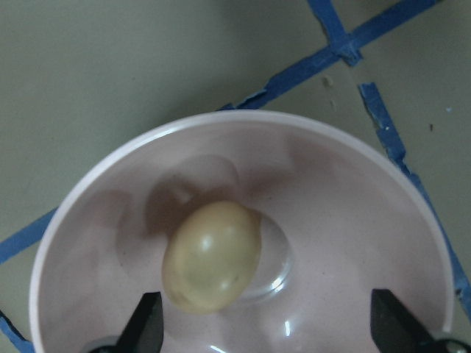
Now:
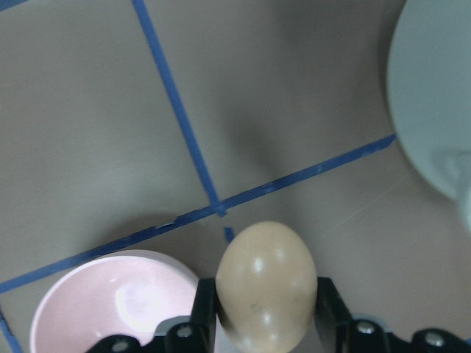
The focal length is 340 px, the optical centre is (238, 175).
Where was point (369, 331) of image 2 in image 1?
on the gripper
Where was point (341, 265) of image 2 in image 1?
out of view
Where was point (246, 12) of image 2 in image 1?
out of view
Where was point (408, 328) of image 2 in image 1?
out of view
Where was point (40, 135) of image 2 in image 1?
out of view
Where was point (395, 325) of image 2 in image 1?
out of view
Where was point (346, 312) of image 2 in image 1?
on the gripper
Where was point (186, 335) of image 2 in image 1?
on the gripper
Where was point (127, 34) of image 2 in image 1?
out of view
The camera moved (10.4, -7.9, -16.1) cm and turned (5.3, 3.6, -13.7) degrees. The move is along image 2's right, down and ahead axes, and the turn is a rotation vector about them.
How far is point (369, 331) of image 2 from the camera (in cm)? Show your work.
In image 1: it moves with the camera, so can't triangulate
Depth ~ 10.9 cm
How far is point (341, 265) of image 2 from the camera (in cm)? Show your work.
In image 1: out of view, so can't triangulate
Depth ~ 34.6 cm
